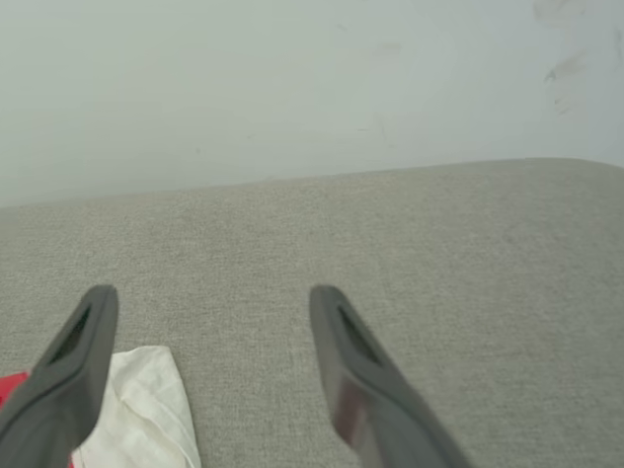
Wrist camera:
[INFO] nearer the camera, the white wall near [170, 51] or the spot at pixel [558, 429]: The spot at pixel [558, 429].
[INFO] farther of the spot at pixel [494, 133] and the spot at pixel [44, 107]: The spot at pixel [494, 133].
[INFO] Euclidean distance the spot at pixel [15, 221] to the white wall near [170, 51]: 269 mm.
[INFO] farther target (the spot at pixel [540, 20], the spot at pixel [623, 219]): The spot at pixel [540, 20].
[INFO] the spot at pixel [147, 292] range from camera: 318 mm.
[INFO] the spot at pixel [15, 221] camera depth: 421 mm.
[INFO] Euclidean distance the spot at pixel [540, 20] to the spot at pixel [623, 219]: 292 mm.
